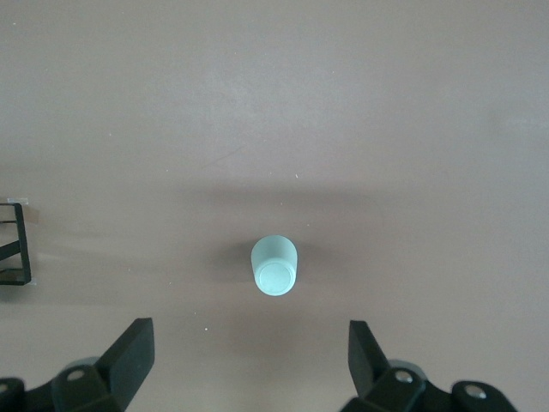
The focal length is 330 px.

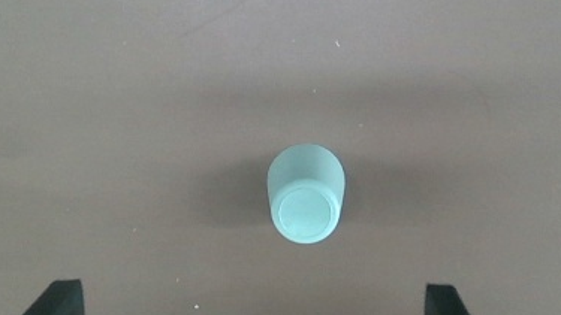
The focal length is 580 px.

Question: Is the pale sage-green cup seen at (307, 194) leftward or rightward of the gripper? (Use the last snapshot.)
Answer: right

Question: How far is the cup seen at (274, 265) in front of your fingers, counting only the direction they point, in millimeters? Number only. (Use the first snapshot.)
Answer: 280

